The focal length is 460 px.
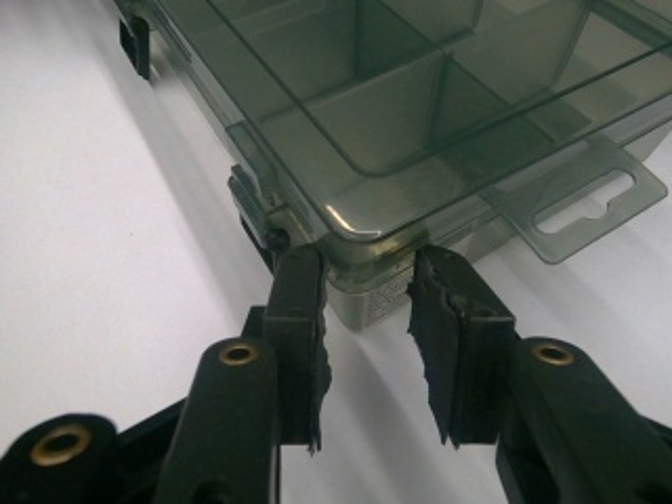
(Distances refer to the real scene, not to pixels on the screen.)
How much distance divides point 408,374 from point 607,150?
74mm

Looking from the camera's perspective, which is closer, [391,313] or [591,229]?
[591,229]

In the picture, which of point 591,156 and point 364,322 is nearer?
point 591,156

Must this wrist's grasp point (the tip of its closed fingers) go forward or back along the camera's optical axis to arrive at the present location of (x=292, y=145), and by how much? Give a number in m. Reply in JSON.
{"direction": "back", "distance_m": 0.020}

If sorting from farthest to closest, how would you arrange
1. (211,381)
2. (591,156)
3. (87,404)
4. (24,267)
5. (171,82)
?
1. (171,82)
2. (24,267)
3. (87,404)
4. (591,156)
5. (211,381)

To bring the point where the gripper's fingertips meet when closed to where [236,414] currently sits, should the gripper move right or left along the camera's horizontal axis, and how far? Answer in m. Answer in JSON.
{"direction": "left", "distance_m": 0.019}

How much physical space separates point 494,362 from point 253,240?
89 mm

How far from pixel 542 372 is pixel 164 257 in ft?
0.398

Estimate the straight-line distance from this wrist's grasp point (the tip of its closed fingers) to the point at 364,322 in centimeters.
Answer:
2.0

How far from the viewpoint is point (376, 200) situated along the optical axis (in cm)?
8.5

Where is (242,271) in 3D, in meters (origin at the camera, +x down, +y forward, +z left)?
(0.006, 0.146, 0.030)

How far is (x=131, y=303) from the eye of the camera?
0.461ft

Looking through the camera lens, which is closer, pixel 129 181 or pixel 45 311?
pixel 45 311

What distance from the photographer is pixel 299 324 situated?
7.1 cm

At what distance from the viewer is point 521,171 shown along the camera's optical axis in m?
0.090

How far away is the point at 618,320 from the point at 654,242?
34 millimetres

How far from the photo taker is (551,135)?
9.6 cm

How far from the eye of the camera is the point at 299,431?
7.3cm

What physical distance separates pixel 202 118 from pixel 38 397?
115mm

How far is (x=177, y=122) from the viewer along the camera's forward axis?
0.600ft

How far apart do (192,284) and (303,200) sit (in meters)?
0.072

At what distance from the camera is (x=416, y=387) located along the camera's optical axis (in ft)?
0.412

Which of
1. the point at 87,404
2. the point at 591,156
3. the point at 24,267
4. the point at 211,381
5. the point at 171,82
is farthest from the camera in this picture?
the point at 171,82

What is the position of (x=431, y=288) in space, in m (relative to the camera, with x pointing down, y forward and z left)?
(0.007, 0.084, -0.017)

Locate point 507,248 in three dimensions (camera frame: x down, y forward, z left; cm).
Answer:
(-0.1, 14.8, -5.5)

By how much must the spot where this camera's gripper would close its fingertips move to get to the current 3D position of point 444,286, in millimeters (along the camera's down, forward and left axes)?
(0, -32, -12)

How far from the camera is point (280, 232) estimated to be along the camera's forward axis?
0.342 feet
